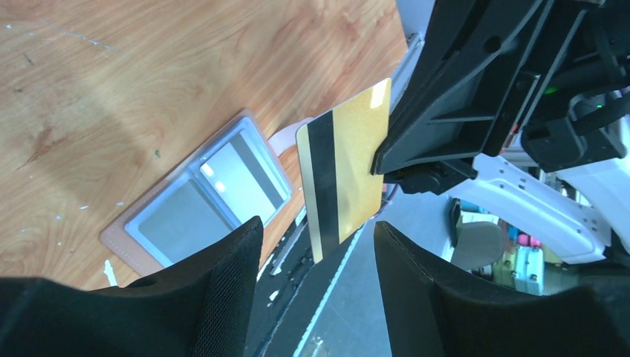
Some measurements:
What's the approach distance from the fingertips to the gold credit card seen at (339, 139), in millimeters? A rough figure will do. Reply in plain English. 14 mm along the approach axis.
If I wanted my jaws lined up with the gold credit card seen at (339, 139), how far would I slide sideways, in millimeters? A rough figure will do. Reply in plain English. 8 mm right.
